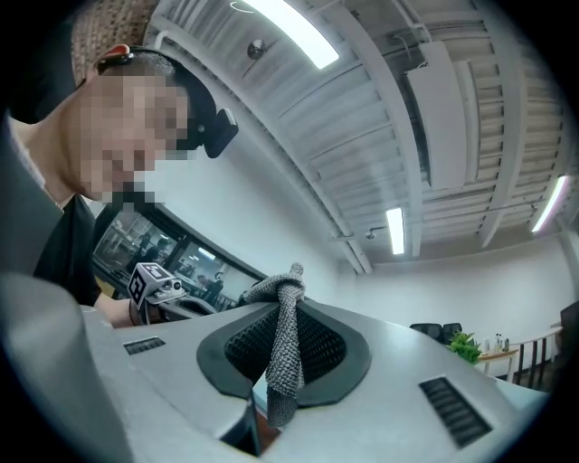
- What depth does the camera see the surface at [385, 193] at (m)?
- about 2.24 m
- i need the depth for the surface at [183, 202]
(in m)
- about 1.34 m
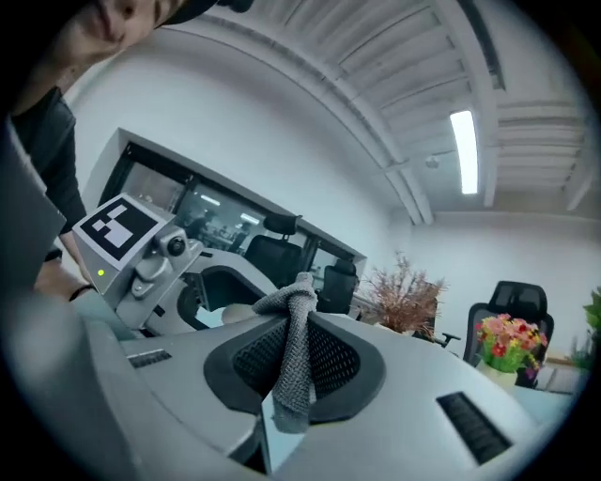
- What depth does the camera see the surface at [347, 229] at (m)?
- about 2.37 m
- i need the depth for the surface at [229, 124]
(in m)
- about 1.25 m
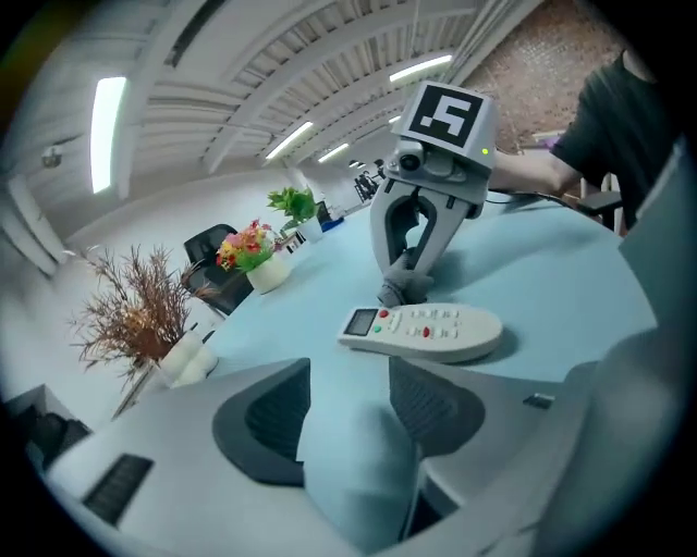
- What depth does the camera see the surface at [200, 284] at (m)?
- about 0.72 m
- i need the depth for the surface at [451, 208]
(in m)
- about 0.14 m
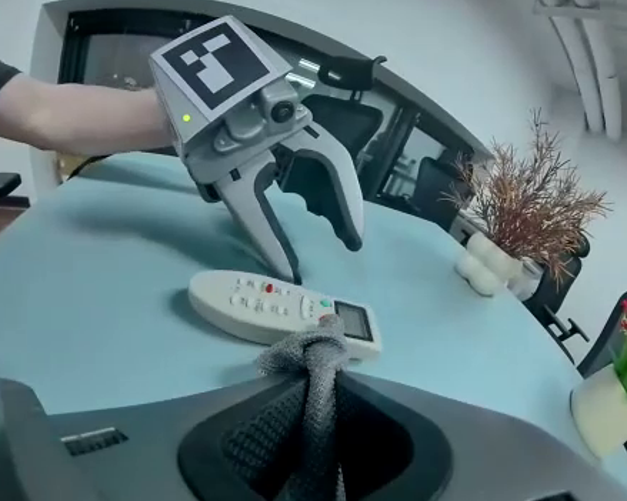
- What depth does the camera see the surface at [193, 350] at (m)?
- about 0.12 m
- i need the depth for the surface at [310, 132]
(in m)
- about 0.17 m
